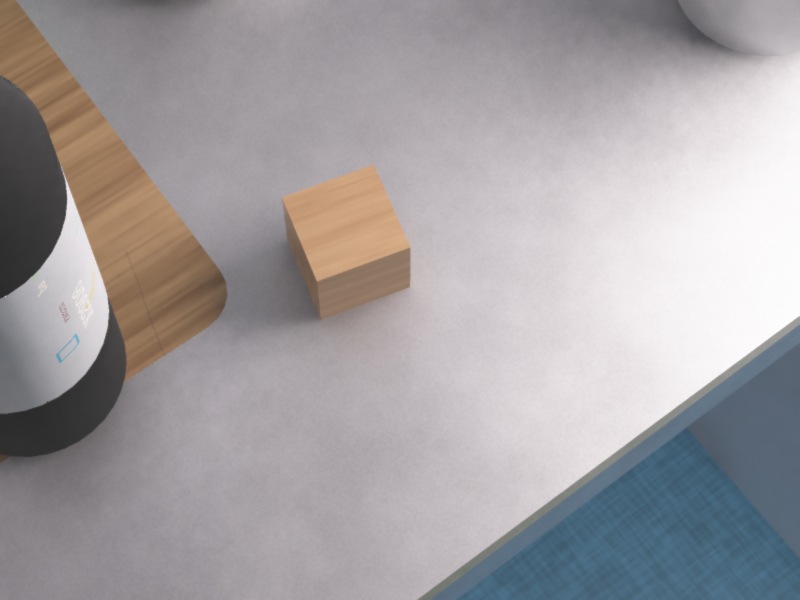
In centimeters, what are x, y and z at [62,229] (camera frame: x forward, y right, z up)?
(48.8, -8.7, 1.8)

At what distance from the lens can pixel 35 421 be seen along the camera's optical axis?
0.558 m

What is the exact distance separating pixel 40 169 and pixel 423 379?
172mm

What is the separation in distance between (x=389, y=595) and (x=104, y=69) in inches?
8.08

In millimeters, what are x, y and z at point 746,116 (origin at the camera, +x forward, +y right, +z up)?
(631, 116, 61)

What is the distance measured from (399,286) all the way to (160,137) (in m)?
0.097

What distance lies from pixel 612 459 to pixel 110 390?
0.513 feet

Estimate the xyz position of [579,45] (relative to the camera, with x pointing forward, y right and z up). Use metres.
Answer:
(0.642, 0.061, 0.086)

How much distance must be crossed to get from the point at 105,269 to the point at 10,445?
0.068m

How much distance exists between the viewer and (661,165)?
0.624m

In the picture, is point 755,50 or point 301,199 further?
point 755,50

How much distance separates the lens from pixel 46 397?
0.546 m

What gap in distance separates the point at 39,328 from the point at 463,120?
18.4cm

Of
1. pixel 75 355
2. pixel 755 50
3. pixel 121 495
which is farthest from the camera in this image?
pixel 755 50

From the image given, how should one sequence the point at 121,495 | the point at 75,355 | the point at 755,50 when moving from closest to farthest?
the point at 75,355, the point at 121,495, the point at 755,50

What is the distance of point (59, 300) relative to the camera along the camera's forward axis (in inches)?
19.92

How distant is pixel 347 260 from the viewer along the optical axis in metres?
0.577

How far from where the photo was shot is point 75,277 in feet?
1.674

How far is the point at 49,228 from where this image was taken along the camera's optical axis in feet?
1.566

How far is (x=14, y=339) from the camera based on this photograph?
19.83 inches

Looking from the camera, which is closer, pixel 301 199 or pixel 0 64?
pixel 301 199

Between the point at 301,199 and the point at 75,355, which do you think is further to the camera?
the point at 301,199

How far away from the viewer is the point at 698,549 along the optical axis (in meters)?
1.496
